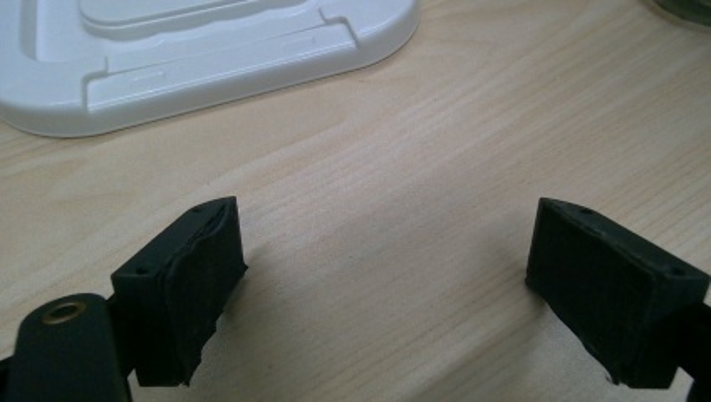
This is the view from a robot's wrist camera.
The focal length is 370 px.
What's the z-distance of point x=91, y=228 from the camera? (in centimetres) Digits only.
11.0
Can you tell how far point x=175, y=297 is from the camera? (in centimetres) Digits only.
6.2
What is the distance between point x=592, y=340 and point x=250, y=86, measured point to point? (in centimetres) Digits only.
12.4
